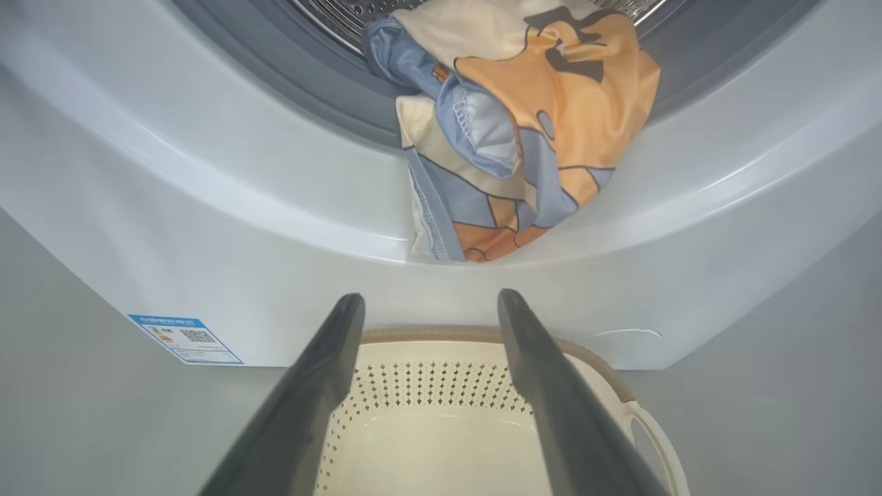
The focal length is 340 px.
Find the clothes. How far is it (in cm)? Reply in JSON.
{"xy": [524, 130], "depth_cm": 13.8}
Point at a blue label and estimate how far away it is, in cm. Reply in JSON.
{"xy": [185, 337], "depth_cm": 31.6}
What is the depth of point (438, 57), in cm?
16.6
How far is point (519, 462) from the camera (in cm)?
35.4
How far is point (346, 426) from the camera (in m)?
0.356
